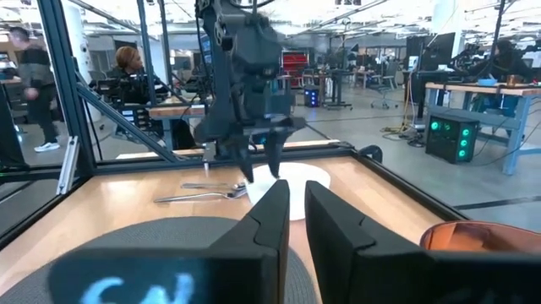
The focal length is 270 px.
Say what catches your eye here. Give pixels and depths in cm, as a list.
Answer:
- table (203, 221): 48.6 cm

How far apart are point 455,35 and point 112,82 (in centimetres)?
398.4

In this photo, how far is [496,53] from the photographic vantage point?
2.985m

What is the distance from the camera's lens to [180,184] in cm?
65.7

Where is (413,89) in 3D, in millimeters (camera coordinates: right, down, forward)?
(1951, -862, 3719)

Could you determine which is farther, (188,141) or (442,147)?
(442,147)

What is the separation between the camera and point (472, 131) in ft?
9.764

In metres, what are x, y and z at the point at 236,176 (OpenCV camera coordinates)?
(-0.085, 0.061, 0.689)

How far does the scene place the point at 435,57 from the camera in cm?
362.5

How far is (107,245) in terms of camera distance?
420mm

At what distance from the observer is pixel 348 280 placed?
63 mm

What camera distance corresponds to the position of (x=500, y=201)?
2209 mm

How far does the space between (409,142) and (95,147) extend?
3.839m

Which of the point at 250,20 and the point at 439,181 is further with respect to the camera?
the point at 439,181

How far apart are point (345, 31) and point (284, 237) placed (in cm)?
522.8

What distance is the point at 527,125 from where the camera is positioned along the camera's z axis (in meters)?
2.713

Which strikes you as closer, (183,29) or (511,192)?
(511,192)

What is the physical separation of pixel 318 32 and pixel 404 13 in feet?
4.856
